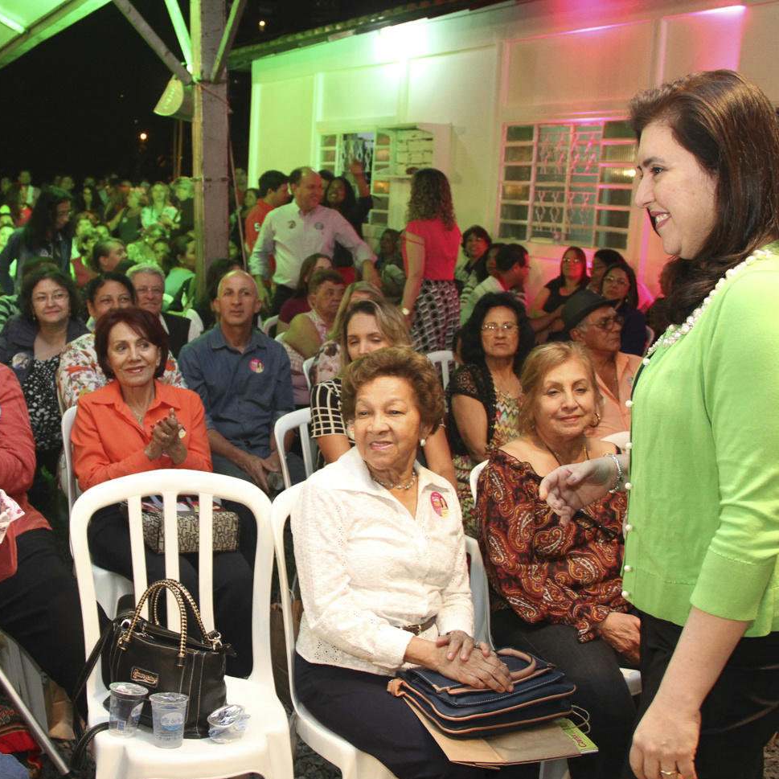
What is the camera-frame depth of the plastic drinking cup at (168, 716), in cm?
204.7
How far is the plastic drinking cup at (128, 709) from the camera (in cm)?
207.4
